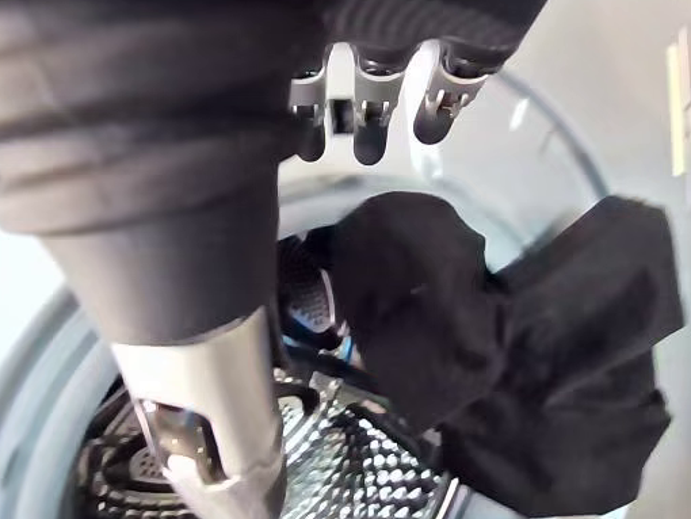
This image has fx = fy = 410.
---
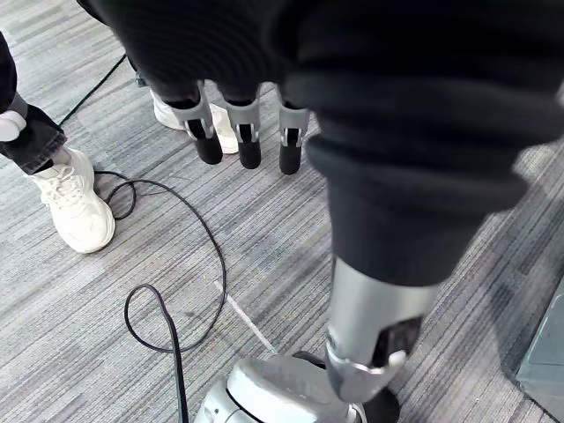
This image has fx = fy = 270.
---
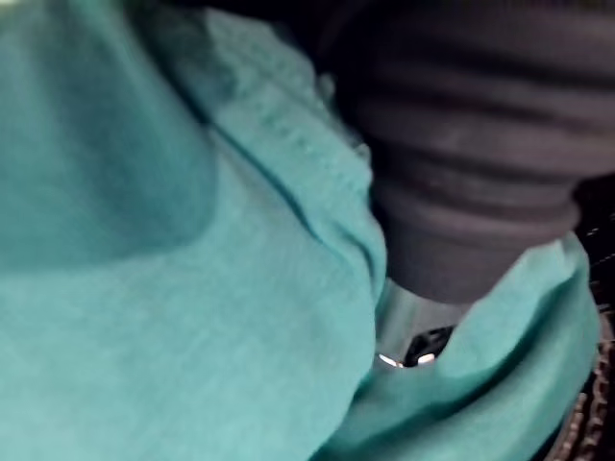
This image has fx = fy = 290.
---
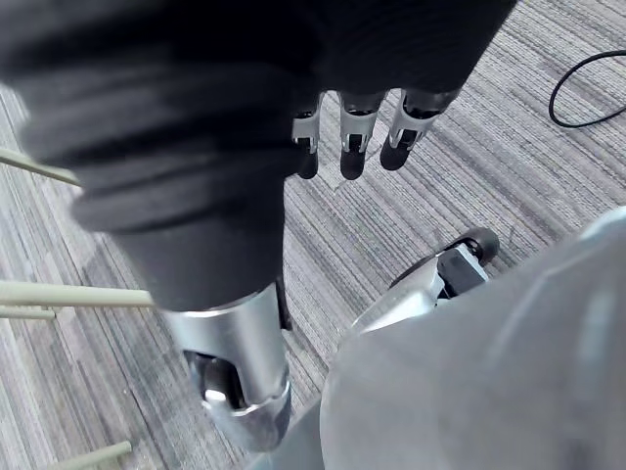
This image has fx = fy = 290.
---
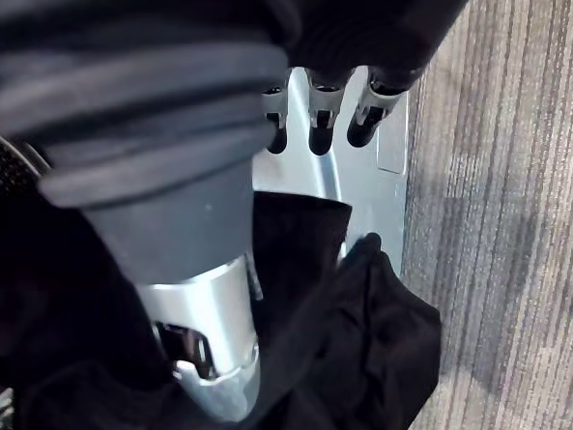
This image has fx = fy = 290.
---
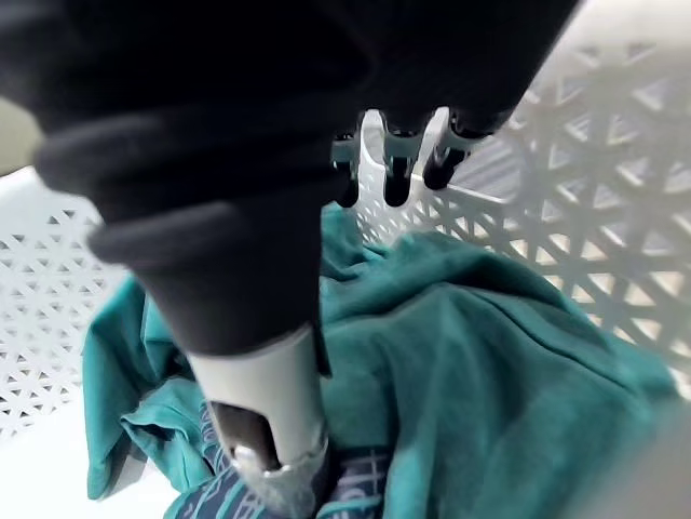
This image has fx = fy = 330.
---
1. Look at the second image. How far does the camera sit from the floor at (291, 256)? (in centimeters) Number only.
53.9
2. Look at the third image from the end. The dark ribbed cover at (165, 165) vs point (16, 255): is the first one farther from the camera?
no
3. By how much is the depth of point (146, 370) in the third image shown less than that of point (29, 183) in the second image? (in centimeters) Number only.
59.3
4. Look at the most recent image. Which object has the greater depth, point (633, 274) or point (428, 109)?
point (633, 274)
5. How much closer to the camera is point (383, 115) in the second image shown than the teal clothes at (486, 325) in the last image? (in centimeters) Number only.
4.4
